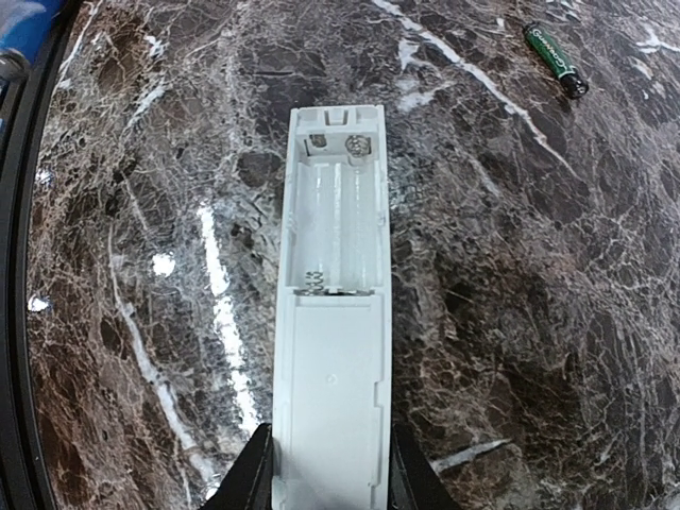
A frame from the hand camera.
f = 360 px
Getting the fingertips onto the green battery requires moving 93 millimetres right, 121 millimetres up and 92 millimetres forward.
